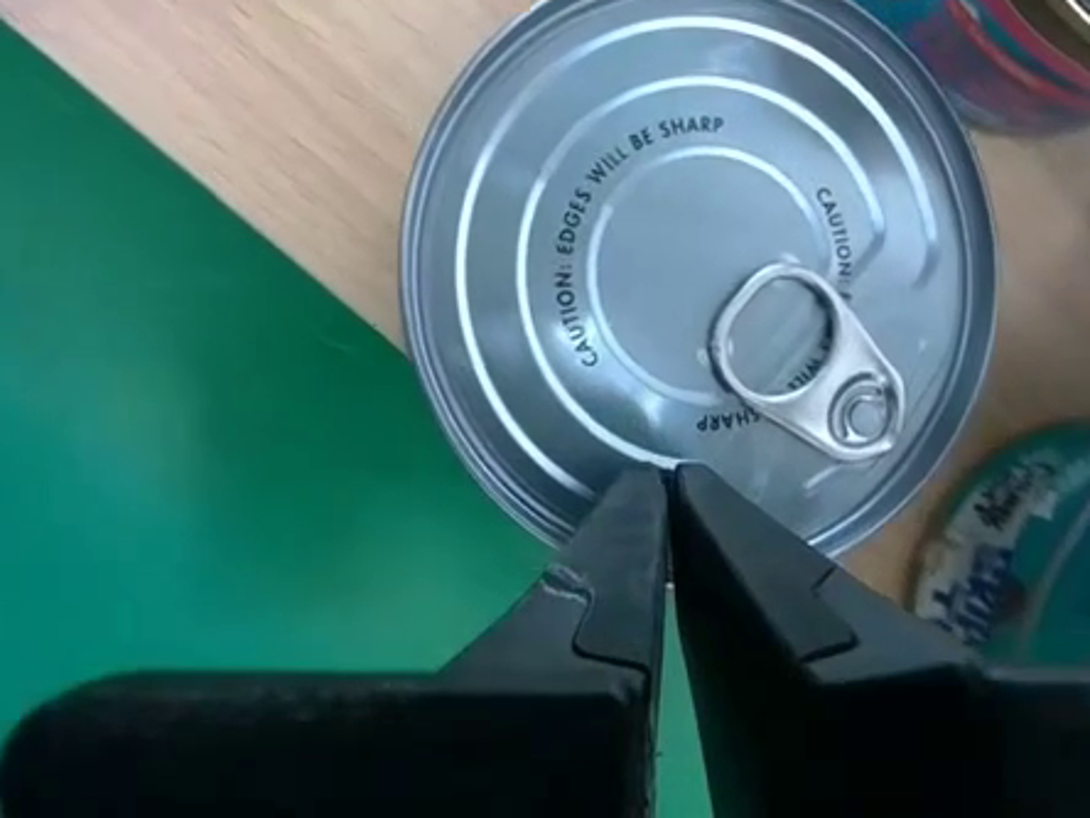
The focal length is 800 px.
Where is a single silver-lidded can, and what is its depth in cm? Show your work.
Location: (695, 256)
Opposite edges: (404, 238), (993, 268)
Apparent size = sqrt((993 - 404)**2 + (268 - 238)**2) = 590 px
Real size ~ 8.3 cm
Distance from the camera = focal length * real size / apparent size = 800 * 8.3 / 590 = 11.3 cm
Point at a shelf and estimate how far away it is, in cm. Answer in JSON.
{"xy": [244, 82], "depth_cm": 12.4}
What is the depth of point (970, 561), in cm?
13.8
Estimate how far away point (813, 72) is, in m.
0.108
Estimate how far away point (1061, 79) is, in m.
0.119
